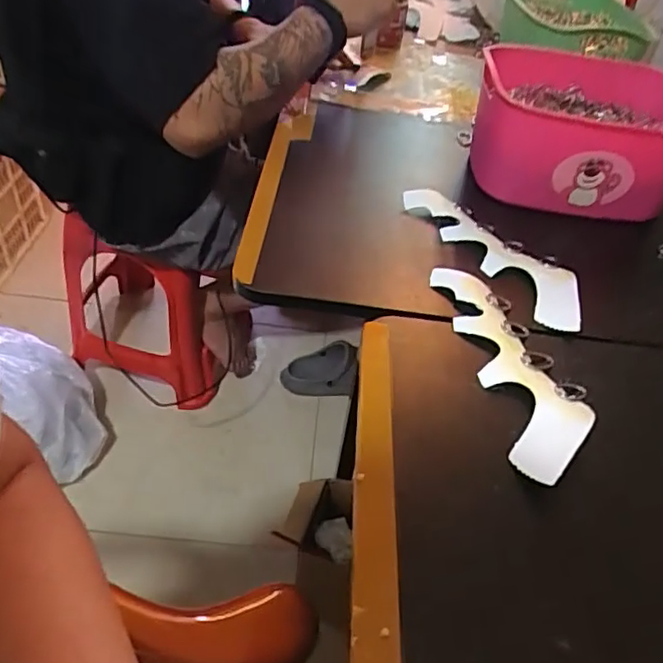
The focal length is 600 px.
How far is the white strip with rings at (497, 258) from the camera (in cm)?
61.8
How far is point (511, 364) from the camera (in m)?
0.495
